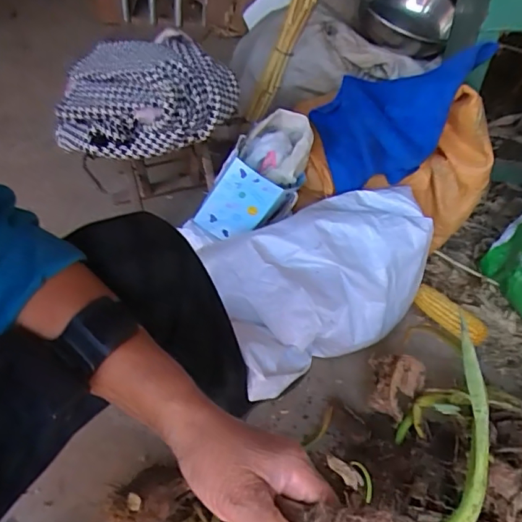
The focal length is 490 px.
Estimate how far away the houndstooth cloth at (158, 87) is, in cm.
88.4
